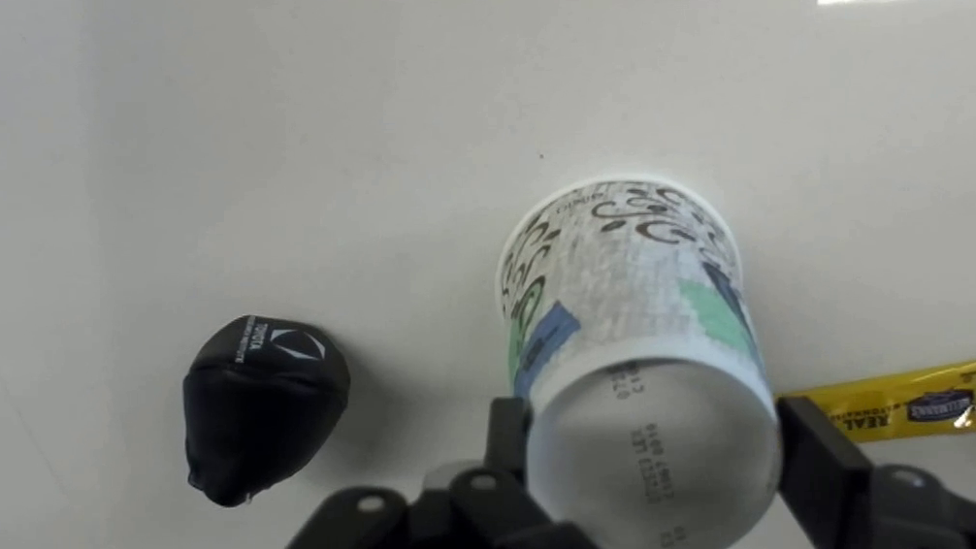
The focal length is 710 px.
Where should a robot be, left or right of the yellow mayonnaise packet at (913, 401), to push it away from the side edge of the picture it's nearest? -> Right
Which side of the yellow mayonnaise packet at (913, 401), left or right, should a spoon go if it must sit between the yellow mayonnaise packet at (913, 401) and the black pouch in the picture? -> Left
